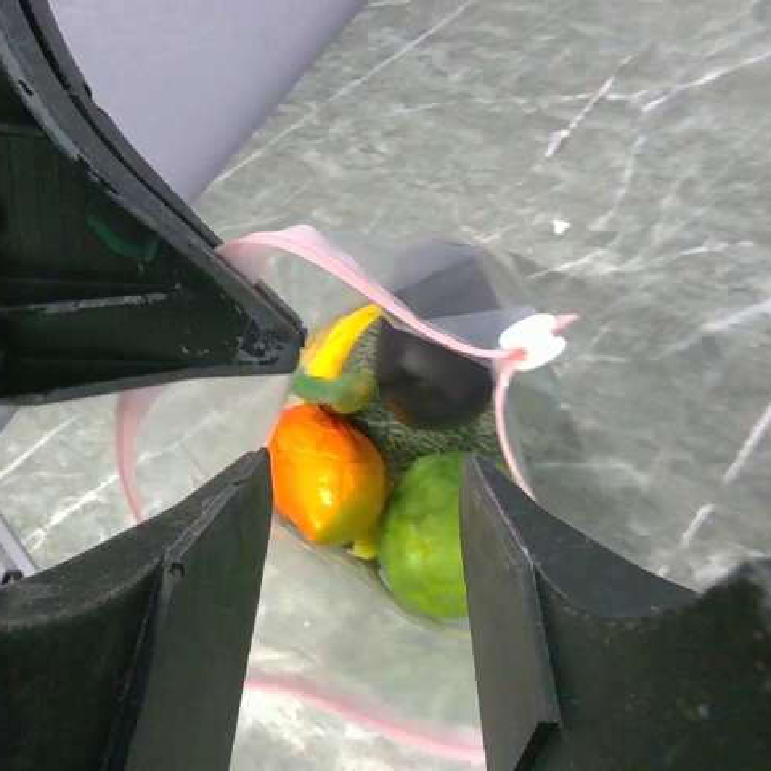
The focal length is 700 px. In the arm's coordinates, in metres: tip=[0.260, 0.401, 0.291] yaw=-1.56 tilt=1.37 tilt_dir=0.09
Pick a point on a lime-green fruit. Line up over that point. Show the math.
Lime-green fruit: at (421, 522)
Spot straight below the gripper: (582, 639)
Gap right in the picture: about -0.039 m
Gap up in the picture: about 0.030 m
Picture right, in the arm's axes = (cos(yaw), sin(yaw)) = (cos(-1.56), sin(-1.56)) = (0.011, -1.000)
Picture up, in the arm's axes = (-sin(yaw), cos(yaw)) = (1.000, 0.011)
Move = gap right * picture right + gap up * picture up = -0.039 * (0.011, -1.000) + 0.030 * (1.000, 0.011) = (0.030, 0.039) m
Target = tip + move = (0.260, 0.401) + (0.030, 0.039) = (0.290, 0.440) m
Length of the move = sqrt(0.030^2 + 0.039^2) = 0.049 m
Lined up to begin with (within 0.02 m)? 0.049 >= 0.02, so no
